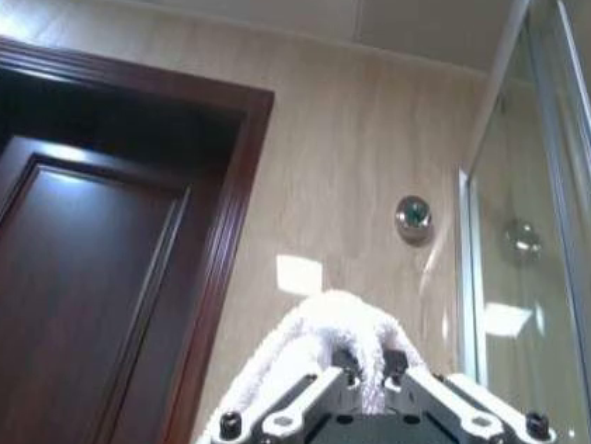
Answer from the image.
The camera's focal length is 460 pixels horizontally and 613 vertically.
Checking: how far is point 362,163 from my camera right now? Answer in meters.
1.20 m

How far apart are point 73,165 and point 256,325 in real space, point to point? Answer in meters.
0.68 m

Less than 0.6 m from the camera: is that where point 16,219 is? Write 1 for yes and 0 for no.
0

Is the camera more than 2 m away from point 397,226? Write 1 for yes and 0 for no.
0

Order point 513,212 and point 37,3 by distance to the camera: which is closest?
point 513,212

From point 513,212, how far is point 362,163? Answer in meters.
0.42 m

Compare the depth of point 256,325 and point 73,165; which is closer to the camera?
point 256,325

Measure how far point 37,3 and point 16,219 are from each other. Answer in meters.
0.58 m

